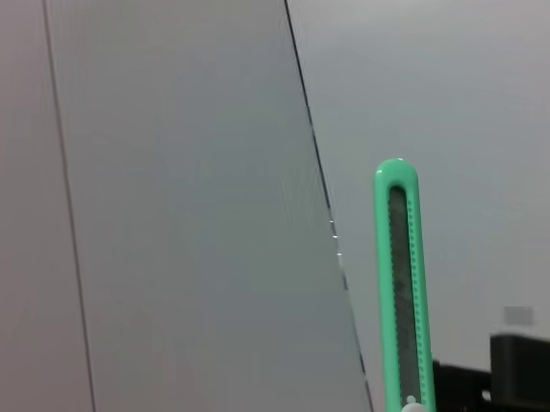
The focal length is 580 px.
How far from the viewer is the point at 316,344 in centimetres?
69.1

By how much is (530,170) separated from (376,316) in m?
0.26

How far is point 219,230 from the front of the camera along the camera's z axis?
61.3 centimetres

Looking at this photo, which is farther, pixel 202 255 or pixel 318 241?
pixel 318 241

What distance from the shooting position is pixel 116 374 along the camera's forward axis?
459 millimetres

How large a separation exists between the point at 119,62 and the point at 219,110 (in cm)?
14.1

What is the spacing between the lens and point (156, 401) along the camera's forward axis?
1.578 feet

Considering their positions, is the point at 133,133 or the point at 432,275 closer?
the point at 133,133

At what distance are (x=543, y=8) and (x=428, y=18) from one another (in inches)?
5.46

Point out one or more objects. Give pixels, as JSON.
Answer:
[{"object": "knife", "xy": [402, 302]}]

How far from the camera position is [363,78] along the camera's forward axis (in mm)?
813

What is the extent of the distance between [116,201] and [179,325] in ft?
0.41

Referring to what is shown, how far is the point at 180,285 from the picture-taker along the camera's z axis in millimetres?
543

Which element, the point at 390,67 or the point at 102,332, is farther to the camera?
the point at 390,67

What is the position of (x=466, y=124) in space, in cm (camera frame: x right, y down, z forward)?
(23.5, -10.0, 72.7)

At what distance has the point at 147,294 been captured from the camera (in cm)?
50.9

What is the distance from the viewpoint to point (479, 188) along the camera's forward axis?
2.320 feet

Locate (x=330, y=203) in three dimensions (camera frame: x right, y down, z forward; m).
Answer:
(0.077, -0.004, 0.811)
